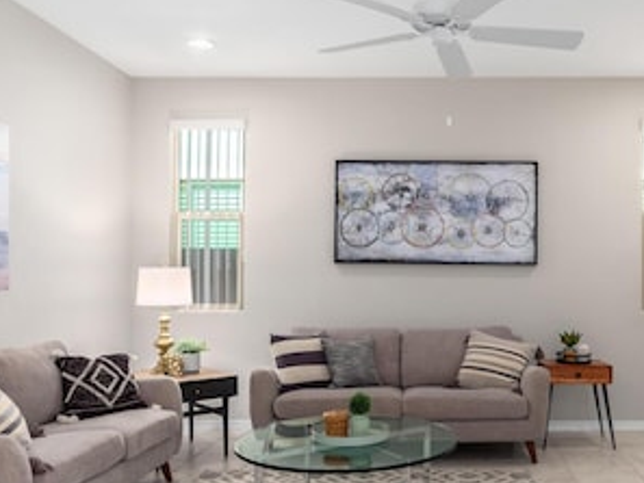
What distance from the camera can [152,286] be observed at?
5.08 metres

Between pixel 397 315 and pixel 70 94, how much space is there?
115 inches

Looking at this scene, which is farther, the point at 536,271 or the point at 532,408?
the point at 536,271

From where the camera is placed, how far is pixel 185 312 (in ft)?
19.1

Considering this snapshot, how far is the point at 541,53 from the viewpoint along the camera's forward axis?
186 inches

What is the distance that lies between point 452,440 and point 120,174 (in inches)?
147

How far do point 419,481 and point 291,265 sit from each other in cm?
229

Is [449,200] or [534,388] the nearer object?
[534,388]

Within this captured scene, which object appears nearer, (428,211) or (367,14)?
(367,14)

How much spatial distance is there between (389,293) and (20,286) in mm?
2622

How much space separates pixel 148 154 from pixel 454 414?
11.3 feet

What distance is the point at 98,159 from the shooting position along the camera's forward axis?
548 cm

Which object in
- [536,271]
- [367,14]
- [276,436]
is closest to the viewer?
[276,436]

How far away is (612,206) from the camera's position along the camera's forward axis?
5.18 metres

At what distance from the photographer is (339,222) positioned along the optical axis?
5574 millimetres

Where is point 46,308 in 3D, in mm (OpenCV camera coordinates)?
(-1800, 469, 4795)

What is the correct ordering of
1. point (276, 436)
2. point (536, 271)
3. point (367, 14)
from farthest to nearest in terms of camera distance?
point (536, 271) > point (367, 14) > point (276, 436)

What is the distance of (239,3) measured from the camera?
14.0 ft

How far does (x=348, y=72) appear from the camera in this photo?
5.51 meters

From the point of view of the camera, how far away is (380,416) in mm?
4167

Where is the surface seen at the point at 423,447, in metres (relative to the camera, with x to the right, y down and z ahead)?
(0.51, 1.03, 3.15)

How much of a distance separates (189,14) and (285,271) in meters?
2.15

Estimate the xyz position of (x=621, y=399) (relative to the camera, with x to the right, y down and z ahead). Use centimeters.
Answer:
(250, 133, 503)
